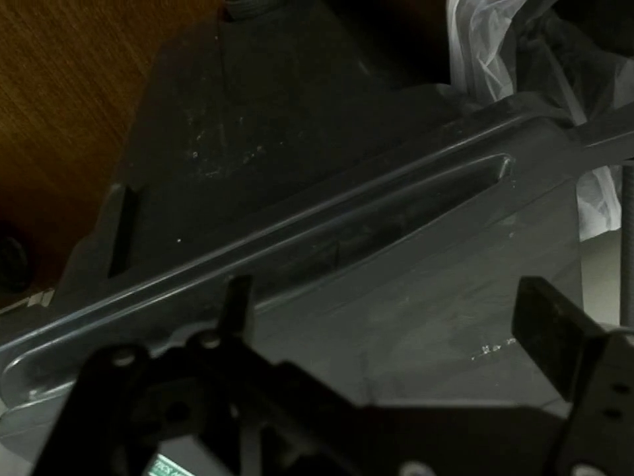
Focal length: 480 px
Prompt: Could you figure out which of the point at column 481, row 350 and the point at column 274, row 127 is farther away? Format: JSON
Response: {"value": "point at column 274, row 127"}

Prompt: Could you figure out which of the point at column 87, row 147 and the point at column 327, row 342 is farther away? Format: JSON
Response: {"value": "point at column 87, row 147"}

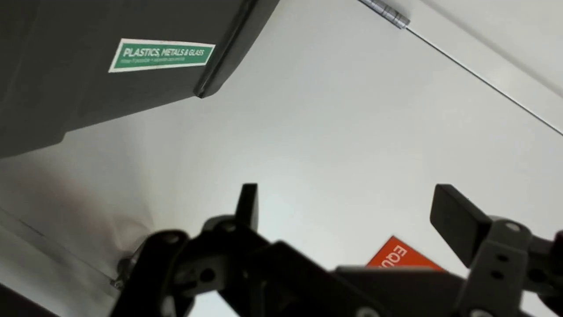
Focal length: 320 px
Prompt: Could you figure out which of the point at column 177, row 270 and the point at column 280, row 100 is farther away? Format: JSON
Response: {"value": "point at column 280, row 100"}

